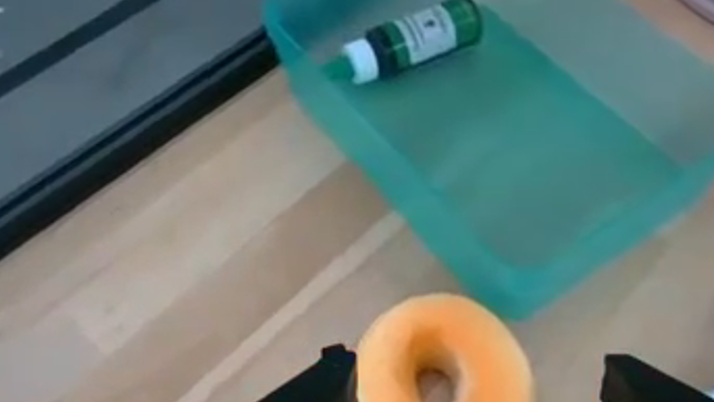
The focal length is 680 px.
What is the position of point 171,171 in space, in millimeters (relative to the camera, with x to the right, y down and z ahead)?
(-116, -17, 442)

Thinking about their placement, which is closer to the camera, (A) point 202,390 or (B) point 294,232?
(A) point 202,390

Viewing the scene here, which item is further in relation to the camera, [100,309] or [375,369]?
[100,309]

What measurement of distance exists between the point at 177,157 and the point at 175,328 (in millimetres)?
124

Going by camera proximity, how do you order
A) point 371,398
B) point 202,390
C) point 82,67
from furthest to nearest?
point 82,67 → point 202,390 → point 371,398

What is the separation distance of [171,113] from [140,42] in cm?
155.1

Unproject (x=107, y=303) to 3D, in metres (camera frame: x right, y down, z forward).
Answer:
(-0.139, 0.058, 0.385)

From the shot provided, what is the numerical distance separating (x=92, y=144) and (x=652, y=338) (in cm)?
35.0

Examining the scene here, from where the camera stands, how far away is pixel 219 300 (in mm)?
382

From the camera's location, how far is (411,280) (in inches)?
15.05

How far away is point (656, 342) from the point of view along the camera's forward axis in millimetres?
348

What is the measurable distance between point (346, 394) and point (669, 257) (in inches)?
13.59

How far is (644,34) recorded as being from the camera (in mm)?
423

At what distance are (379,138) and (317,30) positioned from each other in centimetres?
13.0

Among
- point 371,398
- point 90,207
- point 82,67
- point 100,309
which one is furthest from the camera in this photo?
point 82,67

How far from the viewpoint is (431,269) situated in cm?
38.6

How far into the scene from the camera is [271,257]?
0.398 meters

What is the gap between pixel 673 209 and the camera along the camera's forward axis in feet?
1.228

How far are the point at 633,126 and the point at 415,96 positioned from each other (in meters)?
0.149

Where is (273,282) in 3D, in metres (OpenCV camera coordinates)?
(-0.047, 0.047, 0.387)

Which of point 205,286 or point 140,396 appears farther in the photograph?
point 205,286

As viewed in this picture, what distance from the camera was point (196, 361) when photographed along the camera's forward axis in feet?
1.180

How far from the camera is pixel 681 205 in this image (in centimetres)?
37.6
